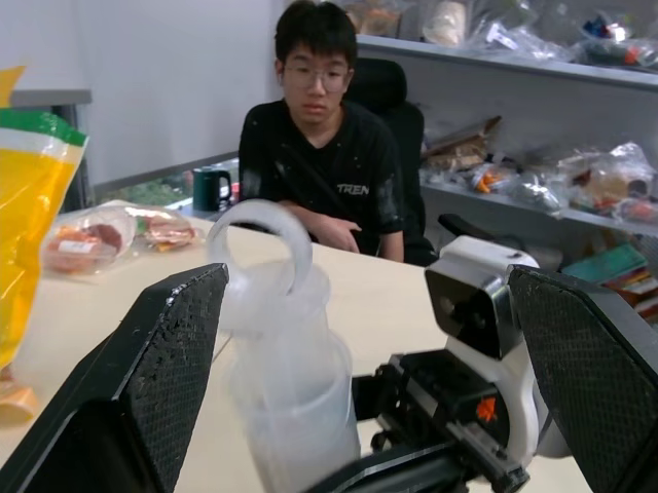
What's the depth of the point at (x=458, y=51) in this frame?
132 cm

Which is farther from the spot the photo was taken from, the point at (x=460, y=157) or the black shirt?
The point at (x=460, y=157)

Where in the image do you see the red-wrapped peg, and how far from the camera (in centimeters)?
I can't tell, because I don't see any red-wrapped peg.

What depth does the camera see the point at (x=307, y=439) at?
15 cm

